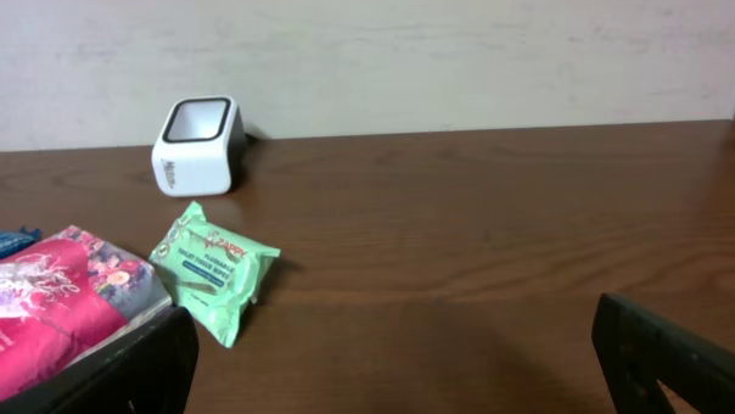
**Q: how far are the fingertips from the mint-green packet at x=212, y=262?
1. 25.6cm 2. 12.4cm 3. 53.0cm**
1

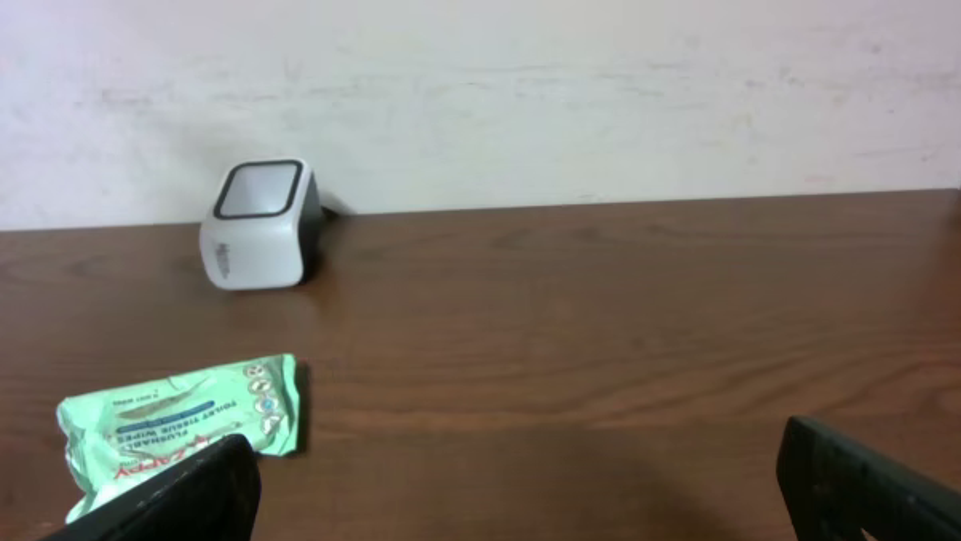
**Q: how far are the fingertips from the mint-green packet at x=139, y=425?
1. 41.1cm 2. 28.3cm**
2

